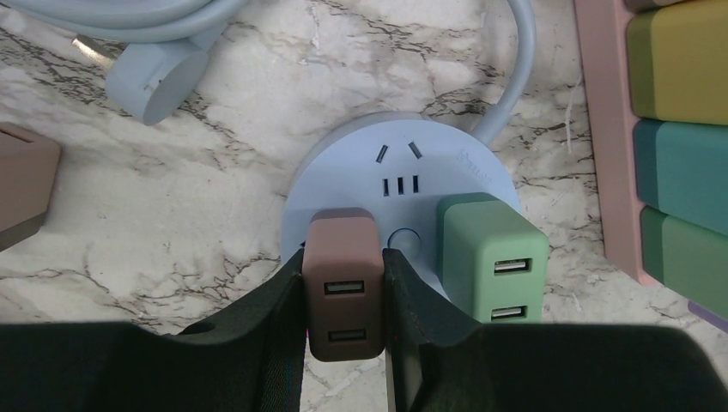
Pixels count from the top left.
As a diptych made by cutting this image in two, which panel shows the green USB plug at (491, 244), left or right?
right
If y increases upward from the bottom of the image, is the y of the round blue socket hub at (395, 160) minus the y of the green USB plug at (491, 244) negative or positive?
positive
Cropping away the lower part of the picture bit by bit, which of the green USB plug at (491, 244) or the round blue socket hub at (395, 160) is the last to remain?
the round blue socket hub
